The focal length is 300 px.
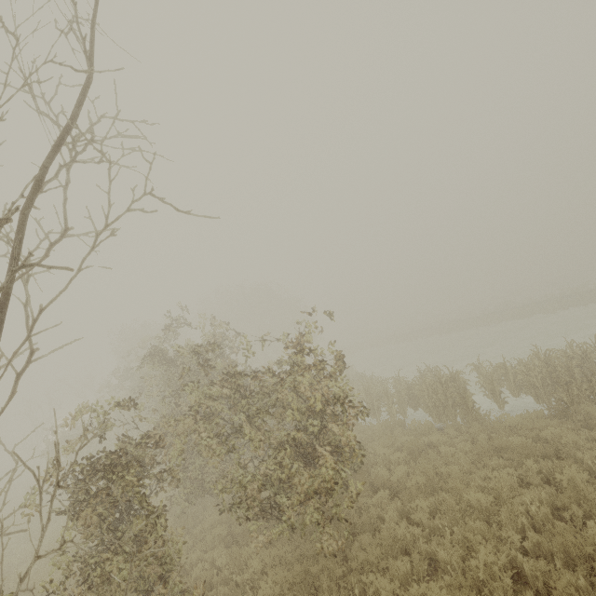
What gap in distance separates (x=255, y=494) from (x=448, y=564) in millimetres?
3725

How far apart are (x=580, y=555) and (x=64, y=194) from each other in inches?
373

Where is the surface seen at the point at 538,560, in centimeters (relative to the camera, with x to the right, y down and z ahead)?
(381, 415, 472)

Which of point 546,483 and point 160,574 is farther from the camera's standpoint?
point 546,483

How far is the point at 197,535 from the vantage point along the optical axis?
852cm

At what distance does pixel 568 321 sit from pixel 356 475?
28.2 metres

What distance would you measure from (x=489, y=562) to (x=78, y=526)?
21.6ft

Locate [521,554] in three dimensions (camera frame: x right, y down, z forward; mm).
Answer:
(3997, 4597, 5340)

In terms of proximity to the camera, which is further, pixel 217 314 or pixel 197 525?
pixel 217 314

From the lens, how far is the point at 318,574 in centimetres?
577

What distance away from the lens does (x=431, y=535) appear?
6.43 meters

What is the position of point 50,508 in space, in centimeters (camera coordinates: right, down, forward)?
(-206, 176, 248)

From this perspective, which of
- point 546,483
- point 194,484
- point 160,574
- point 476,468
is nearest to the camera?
point 160,574

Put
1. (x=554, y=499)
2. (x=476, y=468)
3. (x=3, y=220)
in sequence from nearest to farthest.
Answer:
(x=3, y=220) → (x=554, y=499) → (x=476, y=468)

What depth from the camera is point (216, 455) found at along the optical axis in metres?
5.61

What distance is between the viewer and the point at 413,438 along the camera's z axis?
10.8 meters

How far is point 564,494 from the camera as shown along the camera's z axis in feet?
18.7

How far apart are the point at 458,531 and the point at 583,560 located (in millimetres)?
1914

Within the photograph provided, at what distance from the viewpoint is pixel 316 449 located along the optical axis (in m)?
6.89

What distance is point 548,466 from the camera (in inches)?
276

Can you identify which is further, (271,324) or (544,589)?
(271,324)

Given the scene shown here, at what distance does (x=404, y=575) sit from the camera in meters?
5.37
